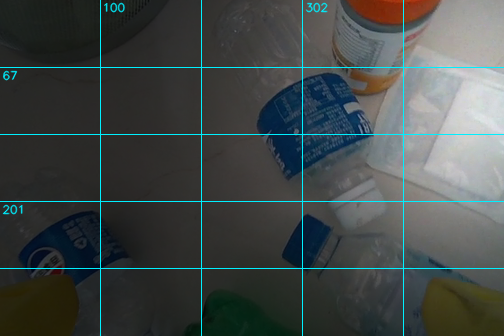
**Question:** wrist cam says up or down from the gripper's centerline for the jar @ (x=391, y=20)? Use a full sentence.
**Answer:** To face the jar @ (x=391, y=20) head-on, the arm should shift in its camera frame up.

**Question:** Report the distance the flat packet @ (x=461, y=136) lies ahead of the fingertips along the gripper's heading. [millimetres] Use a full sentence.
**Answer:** The along-axis distance from the fingertips to the flat packet @ (x=461, y=136) works out to 156 mm.

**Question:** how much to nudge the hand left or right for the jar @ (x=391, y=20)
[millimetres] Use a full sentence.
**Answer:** The arm's lateral step to align the jaws with the jar @ (x=391, y=20) is 69 mm to the right.

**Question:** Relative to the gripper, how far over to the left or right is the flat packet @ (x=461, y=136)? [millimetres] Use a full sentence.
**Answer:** Relative to the jaws, the side-to-side position of the flat packet @ (x=461, y=136) is 146 mm to the right.

